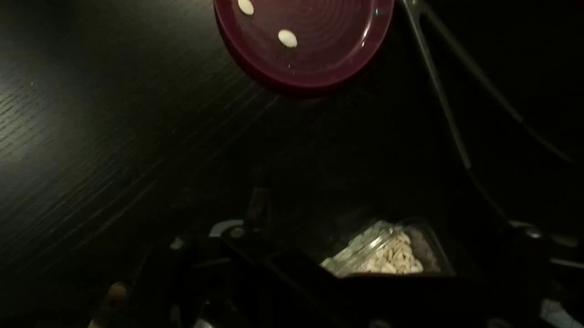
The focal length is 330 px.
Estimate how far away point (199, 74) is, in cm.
33.3
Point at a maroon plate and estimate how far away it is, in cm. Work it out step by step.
Position in the image: (337, 26)
Edge pixels: (227, 44), (380, 44)
Size in the image = 380 - 227 = 153 px
Actual size: about 16.0 cm
Distance from the camera = focal length * actual size / size in the image = 330 * 16.0 / 153 = 34.5 cm
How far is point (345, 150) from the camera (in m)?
0.384
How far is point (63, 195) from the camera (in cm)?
32.4
